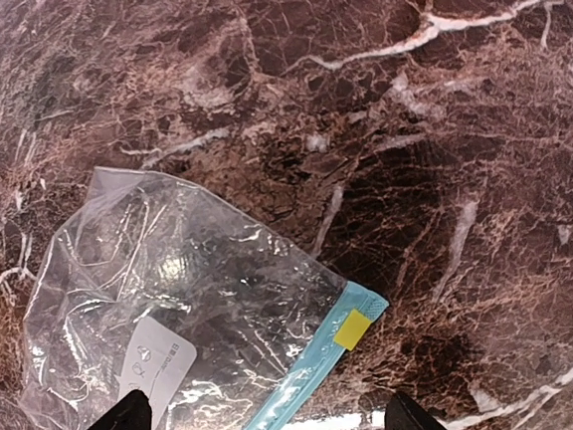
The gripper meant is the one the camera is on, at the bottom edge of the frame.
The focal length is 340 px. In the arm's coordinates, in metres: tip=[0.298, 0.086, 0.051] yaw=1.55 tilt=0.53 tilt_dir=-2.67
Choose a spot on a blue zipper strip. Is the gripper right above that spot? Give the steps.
Blue zipper strip: at (321, 353)
Going straight down, the gripper lands at: (294, 370)
Offset right in the image ≈ 0.011 m
Offset up in the image ≈ 0.008 m
Image right, in the arm's axes = (cos(yaw), sin(yaw)) = (cos(1.55), sin(1.55)) = (0.021, 1.000)
Image up, in the arm's axes = (-sin(yaw), cos(yaw)) = (-1.000, 0.021)
Move = offset right × image right + offset up × image up = 0.011 × (0.021, 1.000) + 0.008 × (-1.000, 0.021) = (-0.008, 0.011) m
New position = tip + move = (0.298, 0.086) + (-0.008, 0.011) = (0.290, 0.097) m
Distance to move = √((-0.008)² + 0.011²) = 0.014 m
Lined up (within 0.02 m)? 0.014 < 0.02, so yes
